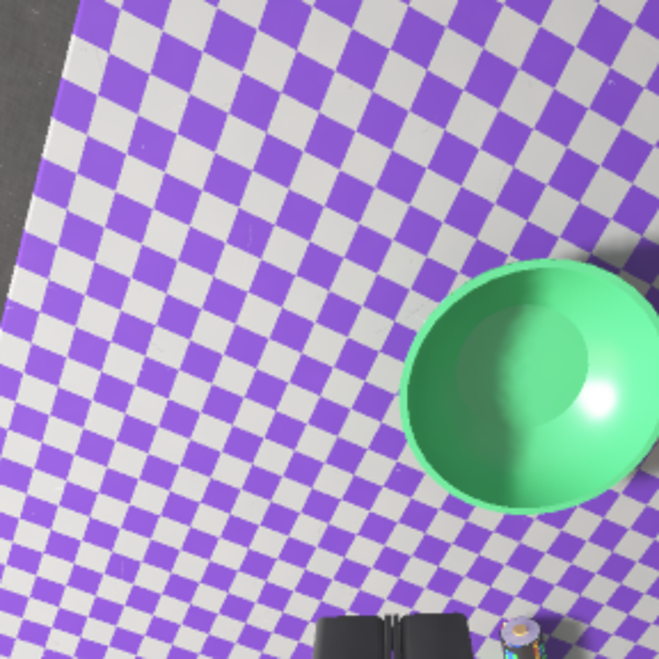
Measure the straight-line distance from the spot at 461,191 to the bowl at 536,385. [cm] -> I get 8.4cm.
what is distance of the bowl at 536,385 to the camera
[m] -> 0.292m from the camera.
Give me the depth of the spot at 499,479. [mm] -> 288mm from the camera.
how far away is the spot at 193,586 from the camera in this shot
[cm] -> About 33.9cm.
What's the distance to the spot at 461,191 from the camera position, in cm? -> Roughly 27.6cm.
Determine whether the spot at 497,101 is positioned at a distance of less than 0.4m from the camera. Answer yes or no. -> yes
